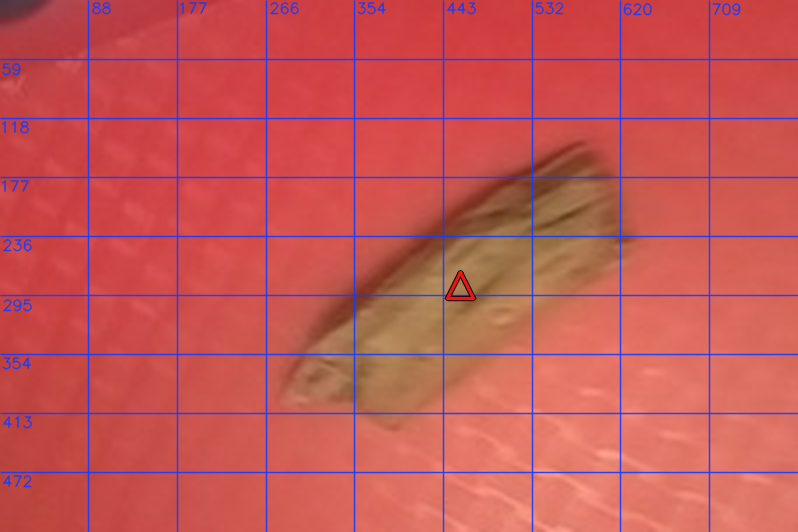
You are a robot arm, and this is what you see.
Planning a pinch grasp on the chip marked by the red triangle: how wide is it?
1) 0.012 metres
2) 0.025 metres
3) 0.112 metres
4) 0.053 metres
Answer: 2
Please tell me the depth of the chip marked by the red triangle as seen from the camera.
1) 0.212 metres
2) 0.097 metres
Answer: 1
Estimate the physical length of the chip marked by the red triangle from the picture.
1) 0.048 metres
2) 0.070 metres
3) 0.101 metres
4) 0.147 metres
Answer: 2
